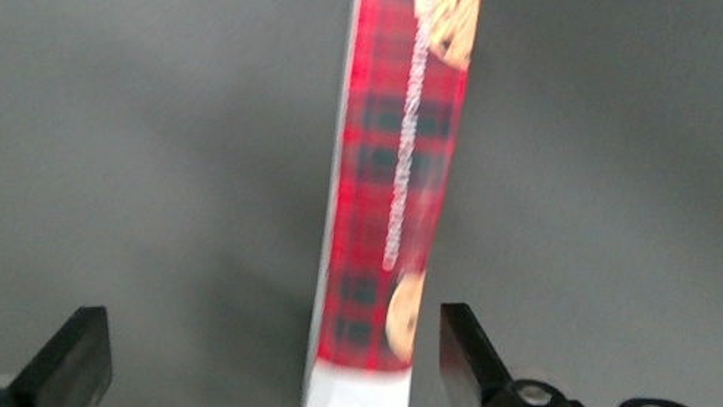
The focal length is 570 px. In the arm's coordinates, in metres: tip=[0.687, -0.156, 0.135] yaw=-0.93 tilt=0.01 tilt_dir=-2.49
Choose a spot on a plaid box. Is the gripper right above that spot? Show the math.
Plaid box: at (403, 189)
Where the gripper would land: (285, 190)
Gap right in the picture ≈ 0.045 m
Gap up in the picture ≈ 0.022 m
Picture right, in the arm's axes = (cos(yaw), sin(yaw)) = (cos(-0.93), sin(-0.93)) = (0.598, -0.802)
Picture up, in the arm's axes = (-sin(yaw), cos(yaw)) = (0.802, 0.598)
Move = gap right × picture right + gap up × picture up = 0.045 × (0.598, -0.802) + 0.022 × (0.802, 0.598) = (0.045, -0.023) m
Goal = tip + move = (0.687, -0.156) + (0.045, -0.023) = (0.732, -0.179) m
Length of the move = √(0.045² + (-0.023)²) = 0.051 m
Lined up (within 0.02 m)? 0.051 ≥ 0.02, so no
